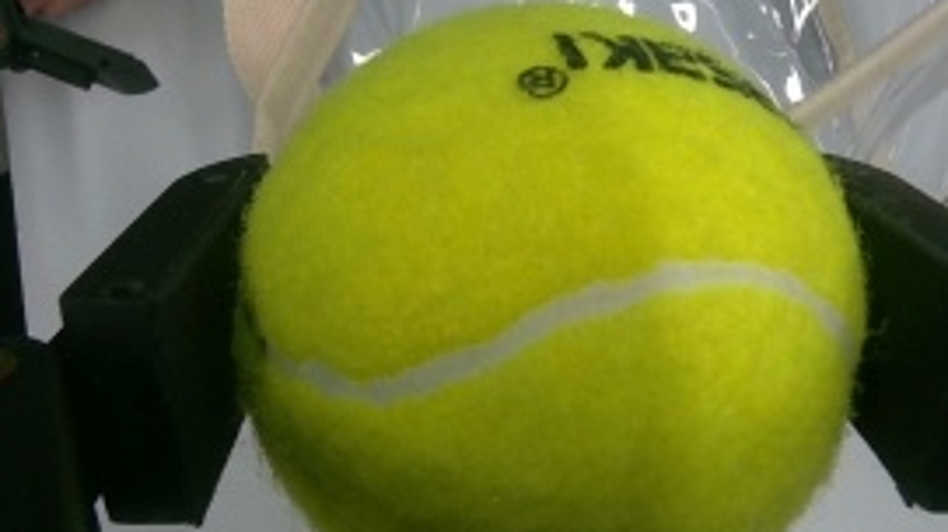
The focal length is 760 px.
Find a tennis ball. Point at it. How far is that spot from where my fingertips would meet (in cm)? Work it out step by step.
Where the fingertips would meet: pixel (534, 264), depth ~ 11.2 cm
Tennis ball: pixel (554, 264), depth ~ 6.4 cm
Forward = object depth - fingertip depth = 6.4 - 11.2 = -4.8 cm
Right of the fingertips ~ -0.2 cm
Down from the fingertips ~ -0.3 cm
Total distance = sqrt(forward**2 + right**2 + down**2) = sqrt((-4.8)**2 + (-0.2)**2 + (-0.3)**2) = 4.8 cm
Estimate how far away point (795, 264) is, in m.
0.070
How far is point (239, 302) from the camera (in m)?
0.084
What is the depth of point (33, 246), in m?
0.351
